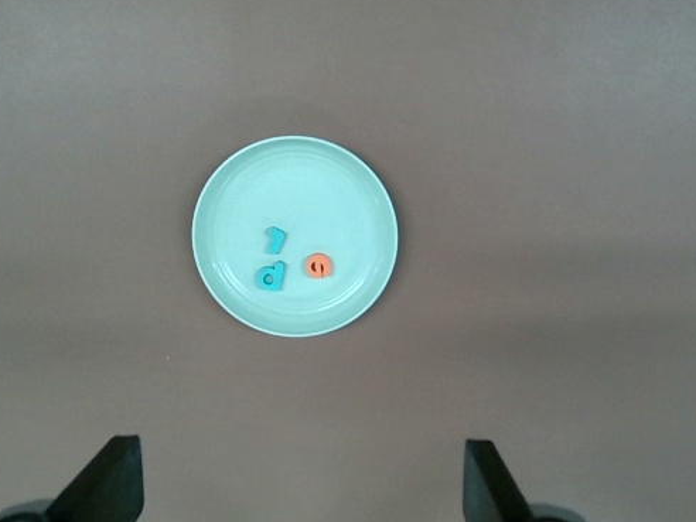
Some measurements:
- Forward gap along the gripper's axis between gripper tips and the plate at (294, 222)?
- 38.8 centimetres
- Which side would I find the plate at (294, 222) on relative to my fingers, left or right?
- left
